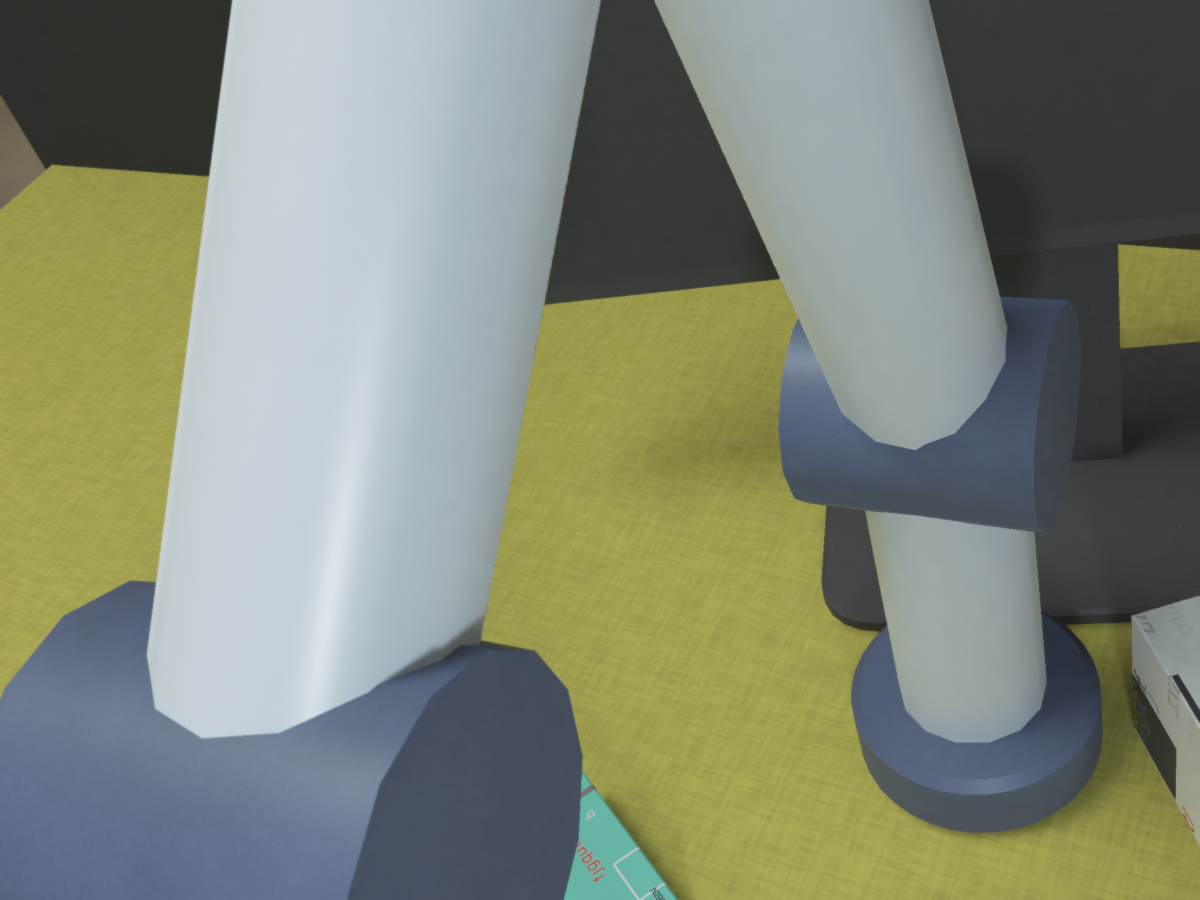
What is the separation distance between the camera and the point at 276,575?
220 mm

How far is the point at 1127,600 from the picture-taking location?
0.610 m

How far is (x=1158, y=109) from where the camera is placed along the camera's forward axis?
20.86 inches

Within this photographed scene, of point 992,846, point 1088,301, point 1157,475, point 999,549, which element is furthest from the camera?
point 1157,475

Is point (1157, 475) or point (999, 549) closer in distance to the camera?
point (999, 549)

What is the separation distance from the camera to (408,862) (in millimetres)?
222

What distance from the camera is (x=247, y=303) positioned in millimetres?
215

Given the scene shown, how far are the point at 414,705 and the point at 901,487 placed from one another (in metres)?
0.260

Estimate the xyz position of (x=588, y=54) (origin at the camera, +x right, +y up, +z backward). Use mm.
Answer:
(-2, 62, -223)

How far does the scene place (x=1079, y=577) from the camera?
0.625 meters

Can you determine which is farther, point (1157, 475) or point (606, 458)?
point (606, 458)

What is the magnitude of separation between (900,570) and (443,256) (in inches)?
12.57

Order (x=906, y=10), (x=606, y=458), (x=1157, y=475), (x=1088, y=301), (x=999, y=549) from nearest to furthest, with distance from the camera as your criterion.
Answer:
1. (x=906, y=10)
2. (x=999, y=549)
3. (x=1088, y=301)
4. (x=1157, y=475)
5. (x=606, y=458)

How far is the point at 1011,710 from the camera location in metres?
0.540

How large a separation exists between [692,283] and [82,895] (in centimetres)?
43.3

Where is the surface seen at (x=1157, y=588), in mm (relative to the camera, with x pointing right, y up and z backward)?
(237, -59, -610)

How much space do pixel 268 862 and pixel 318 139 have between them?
108 mm

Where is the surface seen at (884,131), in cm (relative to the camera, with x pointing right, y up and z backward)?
(6.4, 7.2, -32.4)

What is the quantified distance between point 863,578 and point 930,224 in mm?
324

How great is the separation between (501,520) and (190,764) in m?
0.063

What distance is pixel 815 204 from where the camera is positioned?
34.0 centimetres

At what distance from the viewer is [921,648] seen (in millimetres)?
522
